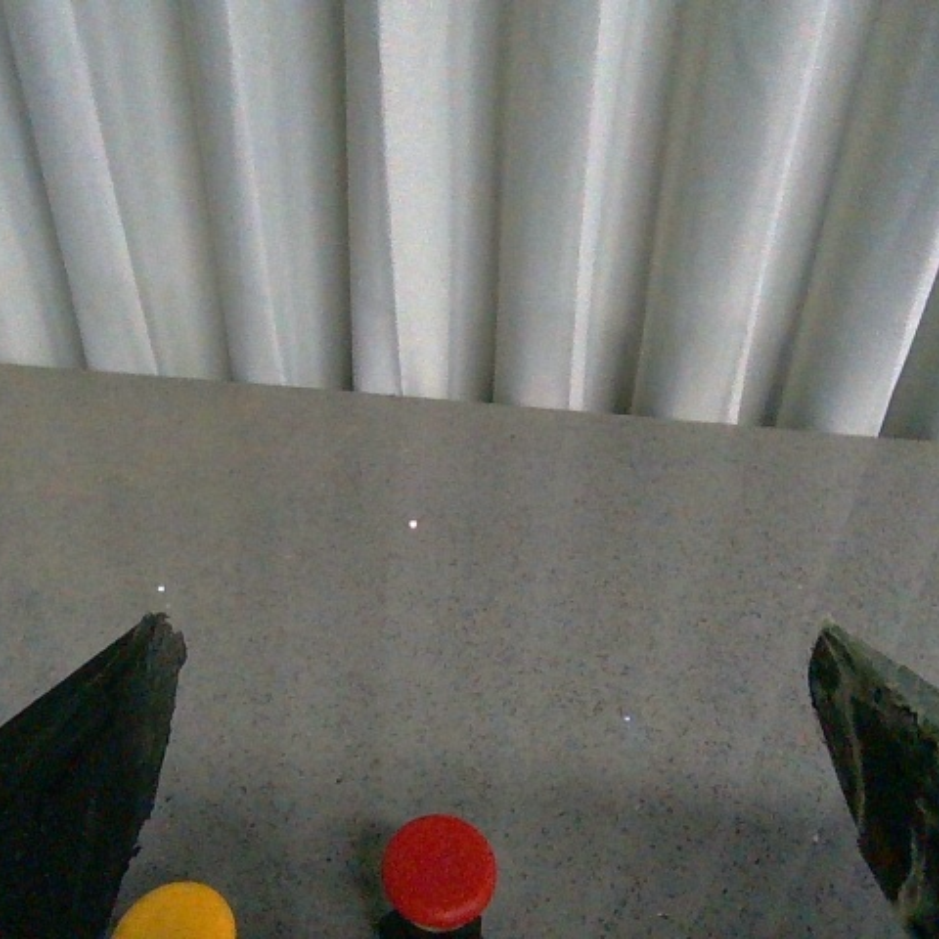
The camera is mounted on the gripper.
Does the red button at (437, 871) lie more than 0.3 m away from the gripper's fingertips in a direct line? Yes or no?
no
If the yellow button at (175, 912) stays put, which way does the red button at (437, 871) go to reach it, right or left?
left
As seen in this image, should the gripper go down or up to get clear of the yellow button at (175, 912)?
up
